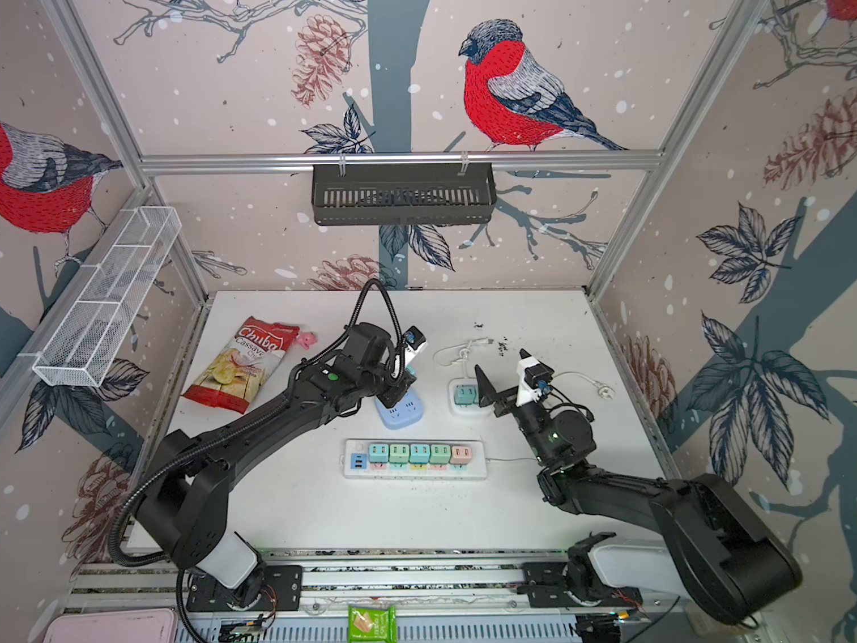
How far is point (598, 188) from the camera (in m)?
1.023
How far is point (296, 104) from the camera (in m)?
0.881
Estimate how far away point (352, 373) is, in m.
0.645
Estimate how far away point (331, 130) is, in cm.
92.1
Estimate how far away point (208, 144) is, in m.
0.933
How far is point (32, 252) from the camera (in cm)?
69.3
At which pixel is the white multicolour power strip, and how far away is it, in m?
(408, 460), 0.856 m
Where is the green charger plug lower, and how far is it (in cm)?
(440, 454), 83.9 cm
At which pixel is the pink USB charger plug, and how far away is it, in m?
(460, 455), 0.836 m
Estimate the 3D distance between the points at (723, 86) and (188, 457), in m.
1.129
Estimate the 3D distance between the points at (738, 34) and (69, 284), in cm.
129.6
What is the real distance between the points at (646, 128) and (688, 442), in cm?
69.6
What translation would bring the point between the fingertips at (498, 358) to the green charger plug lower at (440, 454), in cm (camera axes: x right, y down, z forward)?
-10.8, 19.7, 3.0
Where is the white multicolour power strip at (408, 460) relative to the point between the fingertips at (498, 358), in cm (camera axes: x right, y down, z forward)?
-17.4, 21.4, 4.6
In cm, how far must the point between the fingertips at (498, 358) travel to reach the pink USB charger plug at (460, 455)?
21.2
